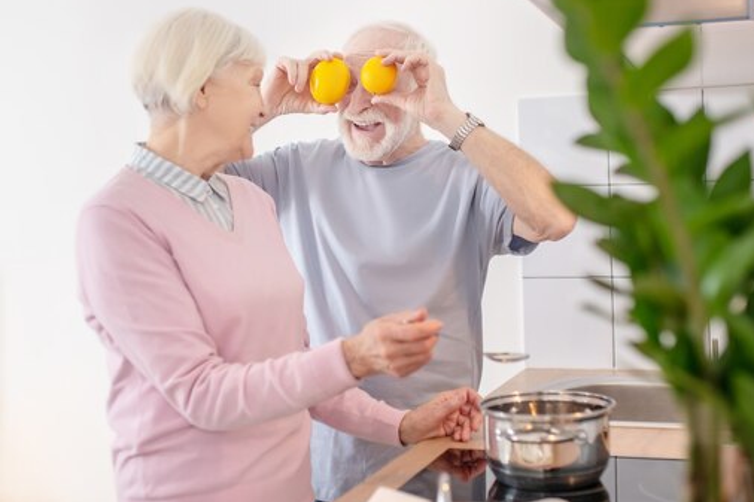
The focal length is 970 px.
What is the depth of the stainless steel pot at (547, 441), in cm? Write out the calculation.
Edge pixels: (484, 441), (608, 441)
True size ~ 15.0 cm
Size in the image = 608 - 484 = 124 px
Depth = focal length * true size / size in the image = 970 * 15.0 / 124 = 117.3 cm
